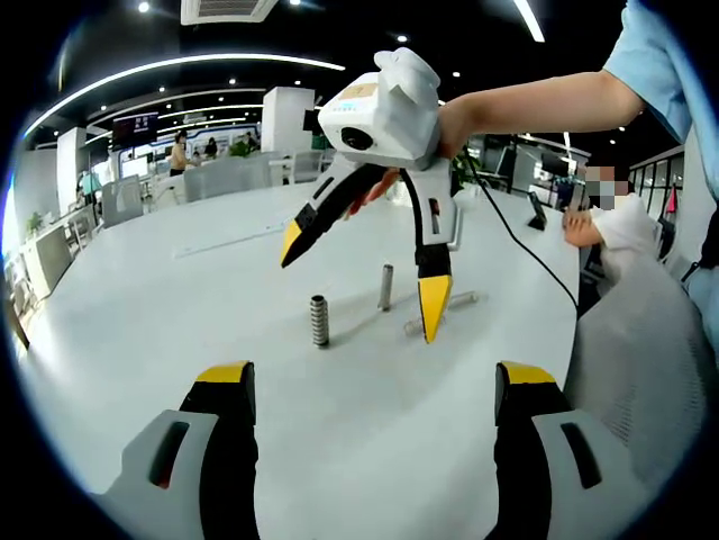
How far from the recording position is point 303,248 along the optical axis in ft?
0.77

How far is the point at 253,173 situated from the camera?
100.2 centimetres

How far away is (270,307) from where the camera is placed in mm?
276

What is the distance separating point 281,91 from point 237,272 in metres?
5.69

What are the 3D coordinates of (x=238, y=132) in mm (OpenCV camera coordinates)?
(-3298, -3304, 4688)

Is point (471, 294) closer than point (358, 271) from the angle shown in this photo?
Yes

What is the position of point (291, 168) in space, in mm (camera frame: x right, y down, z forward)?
(-1036, -1264, 2878)

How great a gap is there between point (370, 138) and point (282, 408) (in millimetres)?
215

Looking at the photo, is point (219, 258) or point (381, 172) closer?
point (381, 172)

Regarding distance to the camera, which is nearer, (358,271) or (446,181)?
(446,181)

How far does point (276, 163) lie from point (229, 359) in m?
3.06

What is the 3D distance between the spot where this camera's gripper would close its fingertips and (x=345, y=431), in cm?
8.1

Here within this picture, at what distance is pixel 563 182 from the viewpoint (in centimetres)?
384.3

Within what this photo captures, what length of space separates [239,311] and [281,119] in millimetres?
5582

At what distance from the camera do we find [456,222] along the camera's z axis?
6.39 inches

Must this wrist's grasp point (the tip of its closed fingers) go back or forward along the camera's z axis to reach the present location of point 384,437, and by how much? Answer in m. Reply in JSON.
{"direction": "forward", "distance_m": 0.030}

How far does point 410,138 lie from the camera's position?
136mm

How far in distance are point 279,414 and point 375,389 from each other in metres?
0.09

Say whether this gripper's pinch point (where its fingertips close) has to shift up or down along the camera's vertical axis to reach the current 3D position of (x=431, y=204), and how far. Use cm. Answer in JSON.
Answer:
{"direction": "up", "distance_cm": 10.1}

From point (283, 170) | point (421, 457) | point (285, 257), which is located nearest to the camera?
point (421, 457)

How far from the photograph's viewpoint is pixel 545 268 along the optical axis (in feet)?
1.38

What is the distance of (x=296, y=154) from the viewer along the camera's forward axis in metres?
2.85

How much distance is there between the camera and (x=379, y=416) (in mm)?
162

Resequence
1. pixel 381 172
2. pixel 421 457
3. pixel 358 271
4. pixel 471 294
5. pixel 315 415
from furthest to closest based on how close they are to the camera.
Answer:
1. pixel 358 271
2. pixel 471 294
3. pixel 381 172
4. pixel 315 415
5. pixel 421 457

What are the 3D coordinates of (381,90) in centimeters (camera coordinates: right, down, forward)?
(0.8, -10.7, 12.0)

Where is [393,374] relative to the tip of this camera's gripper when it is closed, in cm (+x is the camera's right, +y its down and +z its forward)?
(1.9, 4.4, 8.7)

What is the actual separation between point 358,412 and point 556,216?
1.45 m
